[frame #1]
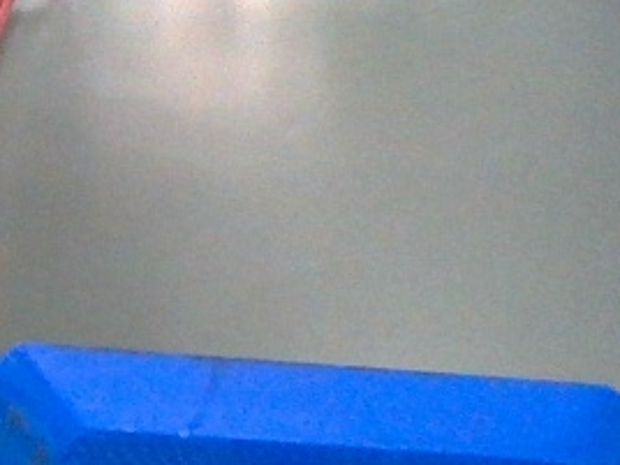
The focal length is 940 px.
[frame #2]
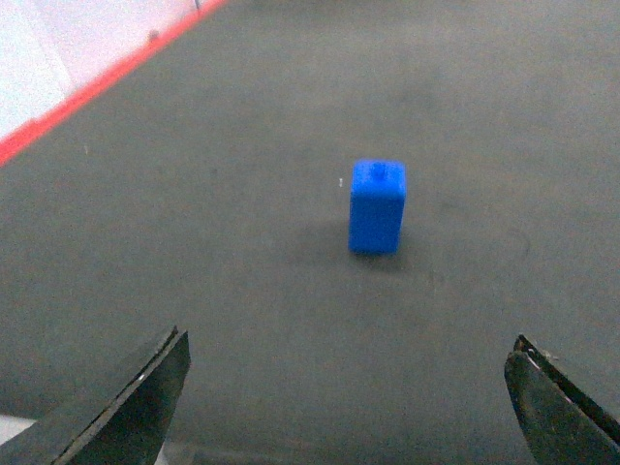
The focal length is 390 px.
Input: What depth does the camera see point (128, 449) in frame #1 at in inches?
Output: Roughly 2.3 inches.
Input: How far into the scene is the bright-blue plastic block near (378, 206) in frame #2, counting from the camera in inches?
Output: Roughly 12.6 inches.
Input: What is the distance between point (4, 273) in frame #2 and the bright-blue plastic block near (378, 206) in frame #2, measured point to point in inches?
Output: Roughly 13.9 inches.
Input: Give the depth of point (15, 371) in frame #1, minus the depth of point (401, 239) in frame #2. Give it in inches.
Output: -12.2 inches.
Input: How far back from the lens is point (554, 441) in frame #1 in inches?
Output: Roughly 2.6 inches.
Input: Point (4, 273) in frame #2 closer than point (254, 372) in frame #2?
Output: No.
